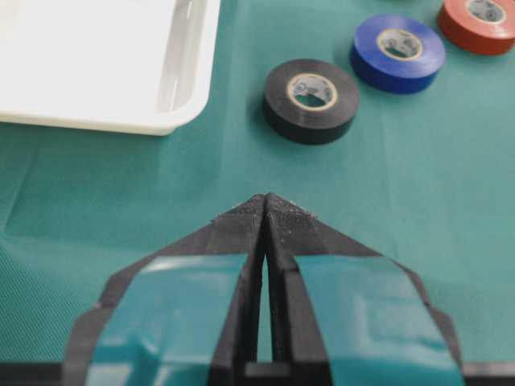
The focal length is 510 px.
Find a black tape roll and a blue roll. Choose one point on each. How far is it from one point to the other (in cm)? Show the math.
Black tape roll: at (299, 122), depth ~ 35.1 cm
Blue roll: at (397, 54), depth ~ 41.4 cm
Difference in the image plane ~ 10.7 cm
Depth difference = 41.4 - 35.1 = 6.3 cm
Total distance = sqrt(difference in the image plane**2 + depth difference**2) = sqrt(10.7**2 + 6.3**2) = 12.4 cm
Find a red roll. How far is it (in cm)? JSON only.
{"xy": [479, 26], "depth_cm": 42.9}
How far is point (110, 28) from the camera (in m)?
0.407
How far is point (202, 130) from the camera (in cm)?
36.0
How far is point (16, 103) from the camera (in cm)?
30.8
